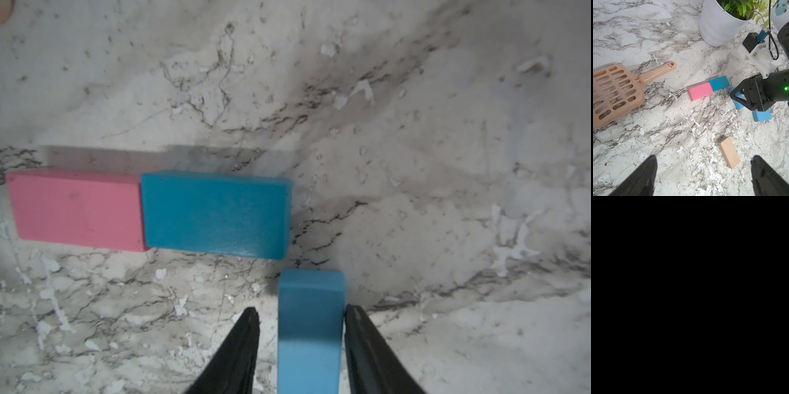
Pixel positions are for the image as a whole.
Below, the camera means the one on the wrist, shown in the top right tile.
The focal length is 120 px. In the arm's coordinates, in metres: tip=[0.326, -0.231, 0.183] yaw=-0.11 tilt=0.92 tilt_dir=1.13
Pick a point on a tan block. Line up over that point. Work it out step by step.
Tan block: at (729, 152)
Spot straight below the gripper: (670, 150)
Error right in the image: about 0.133 m
Error up in the image: about -0.006 m
Image right, in the arm's axes = (cos(yaw), sin(yaw)) = (cos(-0.11), sin(-0.11)) = (0.994, -0.110)
Image up, in the arm's axes = (-sin(yaw), cos(yaw)) = (0.110, 0.994)
Move = error right * image right + error up * image up = 0.133 * (0.994, -0.110) + (-0.006) * (0.110, 0.994) = (0.132, -0.021) m
Target = tip + move = (0.326, -0.231) + (0.132, -0.021) = (0.458, -0.252) m
Distance to move = sqrt(0.132^2 + (-0.021)^2) = 0.134 m
Lined up before the move (within 0.02 m)? 0.134 >= 0.02, so no
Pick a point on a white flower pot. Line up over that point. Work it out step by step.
White flower pot: at (719, 25)
Spot straight below the gripper: (670, 150)
Error right in the image: about 0.079 m
Error up in the image: about 0.261 m
Image right, in the arm's axes = (cos(yaw), sin(yaw)) = (cos(-0.11), sin(-0.11)) = (0.994, -0.110)
Image up, in the arm's axes = (-sin(yaw), cos(yaw)) = (0.110, 0.994)
Move = error right * image right + error up * image up = 0.079 * (0.994, -0.110) + 0.261 * (0.110, 0.994) = (0.107, 0.251) m
Target = tip + move = (0.326, -0.231) + (0.107, 0.251) = (0.433, 0.020) m
Distance to move = sqrt(0.107^2 + 0.251^2) = 0.273 m
Lined up before the move (within 0.02 m)? 0.273 >= 0.02, so no
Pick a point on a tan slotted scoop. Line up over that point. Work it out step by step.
Tan slotted scoop: at (606, 93)
Spot straight below the gripper: (670, 150)
Error right in the image: about -0.124 m
Error up in the image: about 0.090 m
Image right, in the arm's axes = (cos(yaw), sin(yaw)) = (cos(-0.11), sin(-0.11)) = (0.994, -0.110)
Image up, in the arm's axes = (-sin(yaw), cos(yaw)) = (0.110, 0.994)
Move = error right * image right + error up * image up = -0.124 * (0.994, -0.110) + 0.090 * (0.110, 0.994) = (-0.113, 0.103) m
Target = tip + move = (0.326, -0.231) + (-0.113, 0.103) = (0.213, -0.128) m
Distance to move = sqrt((-0.113)^2 + 0.103^2) = 0.153 m
Lined up before the move (within 0.02 m)? 0.153 >= 0.02, so no
